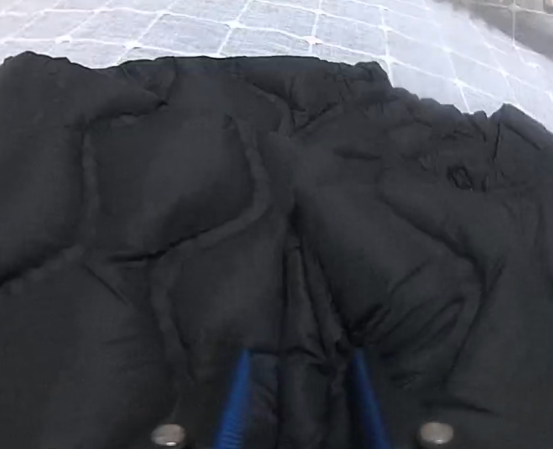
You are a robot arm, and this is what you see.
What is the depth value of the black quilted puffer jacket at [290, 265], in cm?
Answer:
13.8 cm, roughly.
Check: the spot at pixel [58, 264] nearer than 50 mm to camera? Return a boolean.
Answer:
False
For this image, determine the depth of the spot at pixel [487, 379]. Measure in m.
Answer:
The camera is 0.119 m from the spot at pixel [487, 379].
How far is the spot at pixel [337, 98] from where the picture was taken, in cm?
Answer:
23.8 cm, roughly.
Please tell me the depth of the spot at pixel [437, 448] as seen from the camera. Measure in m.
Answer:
Roughly 0.065 m from the viewpoint.
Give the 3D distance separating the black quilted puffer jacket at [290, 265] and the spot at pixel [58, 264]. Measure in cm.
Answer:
Close to 8.0 cm.
